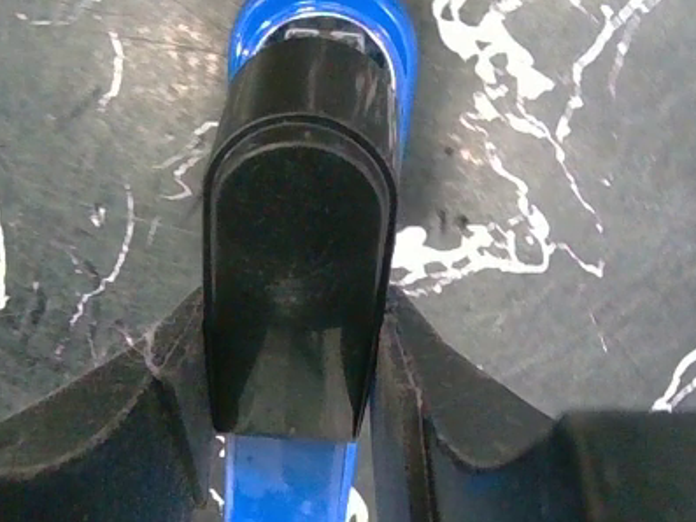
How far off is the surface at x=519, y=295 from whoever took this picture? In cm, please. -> 18.1 cm
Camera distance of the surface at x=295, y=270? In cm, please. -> 11.5 cm
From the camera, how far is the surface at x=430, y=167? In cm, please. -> 16.4 cm
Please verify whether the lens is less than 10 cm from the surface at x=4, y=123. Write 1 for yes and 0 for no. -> 0
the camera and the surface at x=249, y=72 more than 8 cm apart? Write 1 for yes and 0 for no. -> 1
